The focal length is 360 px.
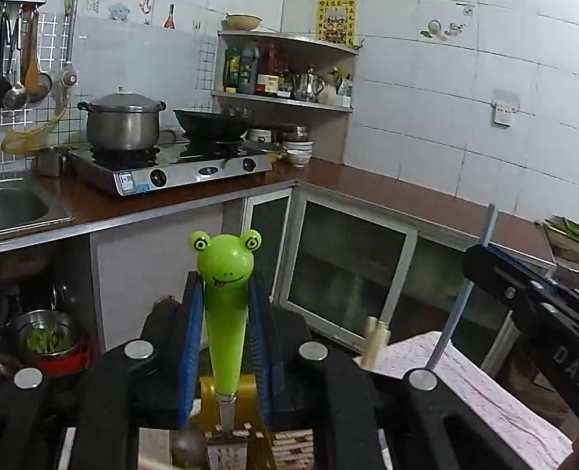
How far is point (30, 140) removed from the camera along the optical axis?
39.36 inches

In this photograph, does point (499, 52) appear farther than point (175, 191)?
Yes

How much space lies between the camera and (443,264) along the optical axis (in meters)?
1.310

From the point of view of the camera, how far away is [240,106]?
1.846 metres

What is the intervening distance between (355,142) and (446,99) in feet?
1.876

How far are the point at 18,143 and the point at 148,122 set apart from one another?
496 mm

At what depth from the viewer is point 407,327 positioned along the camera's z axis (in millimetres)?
1430

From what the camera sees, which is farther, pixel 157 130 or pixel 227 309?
pixel 157 130

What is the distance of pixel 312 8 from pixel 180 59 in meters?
0.920

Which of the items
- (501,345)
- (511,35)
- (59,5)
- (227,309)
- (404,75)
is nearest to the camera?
(227,309)

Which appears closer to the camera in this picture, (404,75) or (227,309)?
(227,309)

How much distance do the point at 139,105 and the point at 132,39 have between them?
52.8 centimetres

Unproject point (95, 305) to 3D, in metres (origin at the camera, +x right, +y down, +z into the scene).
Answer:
(-0.543, 0.216, 0.907)

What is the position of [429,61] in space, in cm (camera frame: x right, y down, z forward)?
(75.4, -84.9, 159.5)

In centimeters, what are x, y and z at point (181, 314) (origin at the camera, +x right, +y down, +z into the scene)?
(-2.9, 2.3, 9.5)

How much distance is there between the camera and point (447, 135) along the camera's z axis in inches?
65.18

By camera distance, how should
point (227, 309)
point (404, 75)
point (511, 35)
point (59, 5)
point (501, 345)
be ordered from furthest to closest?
point (404, 75) > point (511, 35) > point (501, 345) > point (59, 5) > point (227, 309)

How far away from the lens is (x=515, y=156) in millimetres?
1483

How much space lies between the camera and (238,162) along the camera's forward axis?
1302 mm

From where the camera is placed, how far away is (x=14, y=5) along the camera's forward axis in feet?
2.388

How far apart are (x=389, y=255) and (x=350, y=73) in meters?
1.066

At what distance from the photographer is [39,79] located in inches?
35.91

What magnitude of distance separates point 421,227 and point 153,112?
101.5 centimetres
